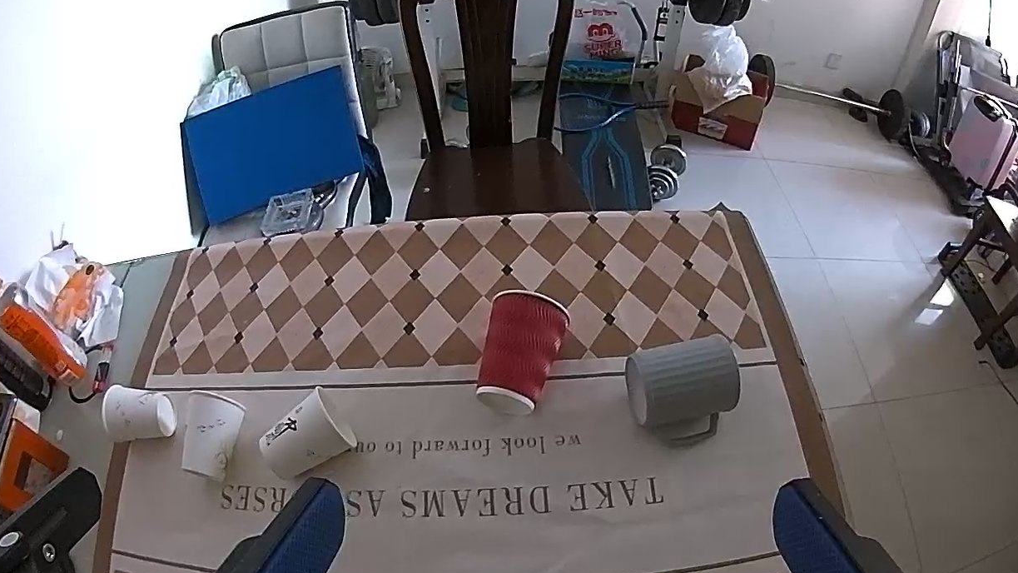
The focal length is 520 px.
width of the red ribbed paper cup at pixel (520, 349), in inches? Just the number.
3.1

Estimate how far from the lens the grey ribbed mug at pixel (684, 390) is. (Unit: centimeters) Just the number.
50.2

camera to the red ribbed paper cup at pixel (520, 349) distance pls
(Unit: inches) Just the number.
20.8

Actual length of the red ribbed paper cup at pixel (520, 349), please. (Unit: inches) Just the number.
5.0

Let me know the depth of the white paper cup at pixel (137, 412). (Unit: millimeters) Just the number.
466

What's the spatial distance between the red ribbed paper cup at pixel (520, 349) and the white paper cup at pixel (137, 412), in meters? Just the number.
0.485

